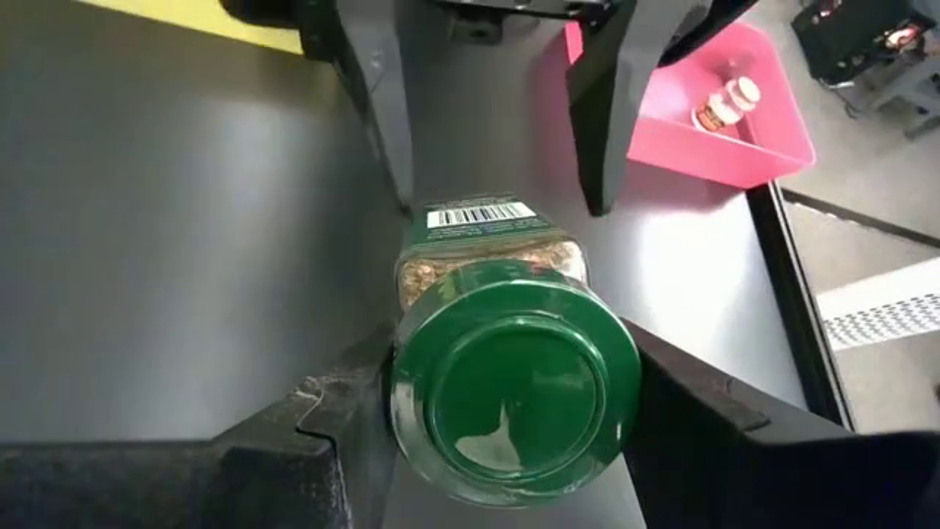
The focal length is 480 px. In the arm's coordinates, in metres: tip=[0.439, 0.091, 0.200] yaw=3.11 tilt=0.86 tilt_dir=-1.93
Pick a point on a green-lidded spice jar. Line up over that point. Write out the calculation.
Green-lidded spice jar: at (517, 365)
Spot straight below the gripper: (513, 344)
Gap right in the image ≈ -0.013 m
Gap up in the image ≈ -0.011 m
Image right, in the arm's axes = (cos(yaw), sin(yaw)) = (cos(3.11), sin(3.11)) = (-1.000, 0.032)
Image up, in the arm's axes = (-sin(yaw), cos(yaw)) = (-0.032, -1.000)
Move = gap right × image right + gap up × image up = -0.013 × (-1.000, 0.032) + (-0.011) × (-0.032, -1.000) = (0.013, 0.011) m
New position = tip + move = (0.439, 0.091) + (0.013, 0.011) = (0.452, 0.102) m
Length of the move = √(0.013² + 0.011²) = 0.017 m
Lined up already (within 0.02 m)? 0.017 < 0.02, so yes
